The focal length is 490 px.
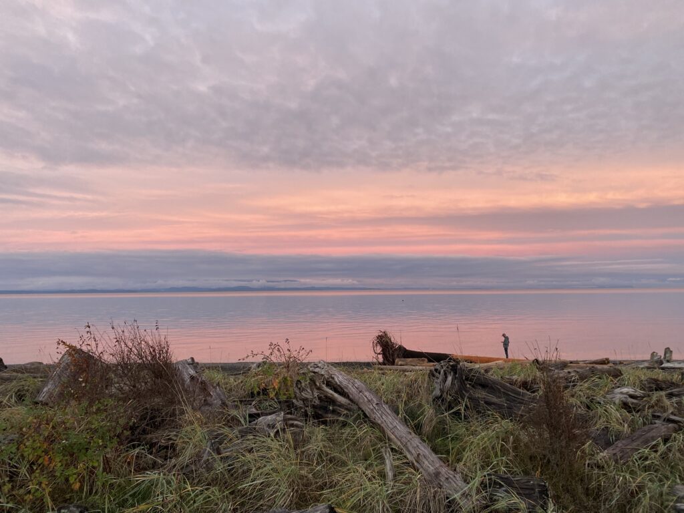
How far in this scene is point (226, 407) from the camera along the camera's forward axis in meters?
7.79

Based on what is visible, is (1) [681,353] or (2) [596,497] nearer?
(2) [596,497]

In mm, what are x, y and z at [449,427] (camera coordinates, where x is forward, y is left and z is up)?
(7000, -1529, -2419)

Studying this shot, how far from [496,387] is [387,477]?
3.10m

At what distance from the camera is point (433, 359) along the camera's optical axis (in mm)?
13258

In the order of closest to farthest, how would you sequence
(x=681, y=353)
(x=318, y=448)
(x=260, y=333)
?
(x=318, y=448), (x=681, y=353), (x=260, y=333)

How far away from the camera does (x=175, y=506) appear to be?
16.7 ft

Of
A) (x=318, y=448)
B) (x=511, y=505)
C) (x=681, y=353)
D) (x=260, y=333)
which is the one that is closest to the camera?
(x=511, y=505)

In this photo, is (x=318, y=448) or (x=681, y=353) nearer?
(x=318, y=448)

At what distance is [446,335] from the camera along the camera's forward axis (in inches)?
1266

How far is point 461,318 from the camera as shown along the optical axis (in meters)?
47.0

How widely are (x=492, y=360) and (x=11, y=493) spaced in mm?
11447

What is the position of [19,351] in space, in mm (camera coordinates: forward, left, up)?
(25344, 16540, -4851)

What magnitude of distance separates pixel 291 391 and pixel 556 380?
4268 mm

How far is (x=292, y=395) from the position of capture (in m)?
8.20

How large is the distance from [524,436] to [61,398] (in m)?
7.13

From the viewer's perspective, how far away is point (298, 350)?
10.5 meters

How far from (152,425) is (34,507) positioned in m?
2.40

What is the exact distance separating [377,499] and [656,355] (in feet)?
36.6

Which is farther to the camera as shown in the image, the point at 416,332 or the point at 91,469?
the point at 416,332

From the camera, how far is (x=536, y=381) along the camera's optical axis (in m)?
8.77

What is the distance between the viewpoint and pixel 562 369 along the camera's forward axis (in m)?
9.91

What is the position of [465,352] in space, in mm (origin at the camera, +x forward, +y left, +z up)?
(24453, -6102, -4746)
